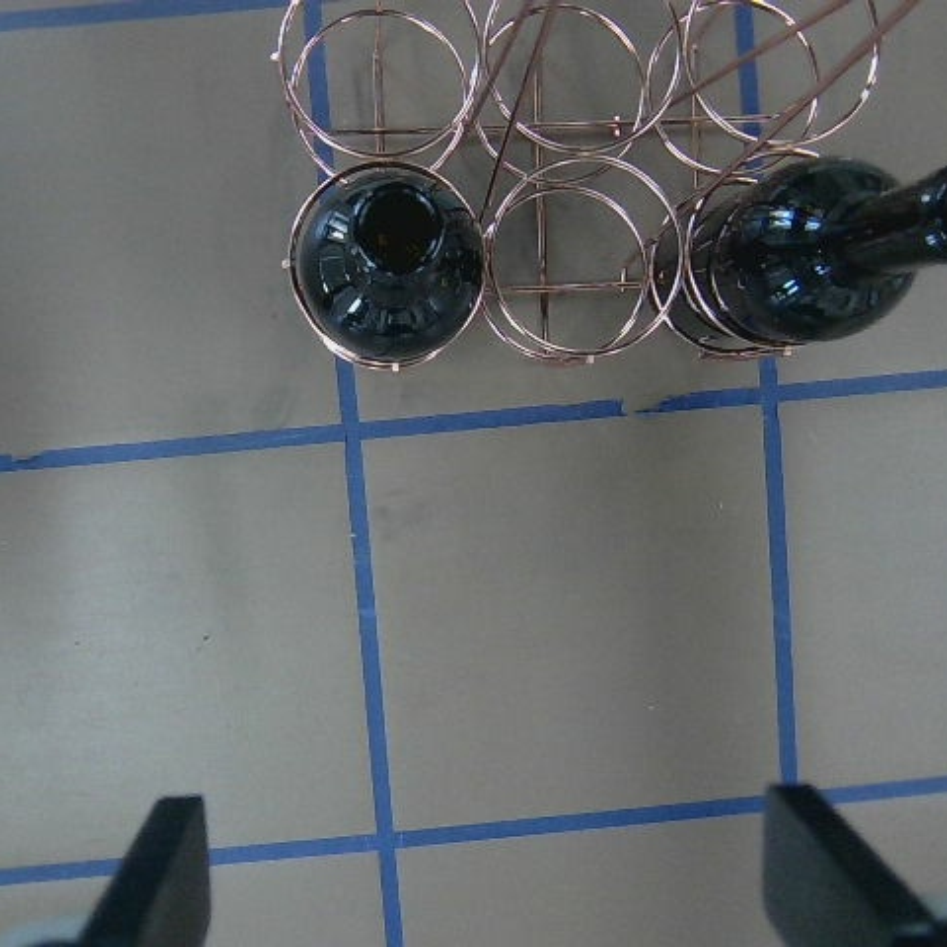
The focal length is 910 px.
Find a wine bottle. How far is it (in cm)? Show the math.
Position in the image: (815, 247)
Edges: (846, 160), (846, 334)
Size in pixels = 334 - 160 = 174 px
True size ≈ 6.5 cm
Depth = focal length × true size / size in pixels = 910 × 6.5 / 174 = 34.0 cm
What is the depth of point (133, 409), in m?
0.510
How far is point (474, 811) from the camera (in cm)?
53.2
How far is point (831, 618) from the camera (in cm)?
52.9
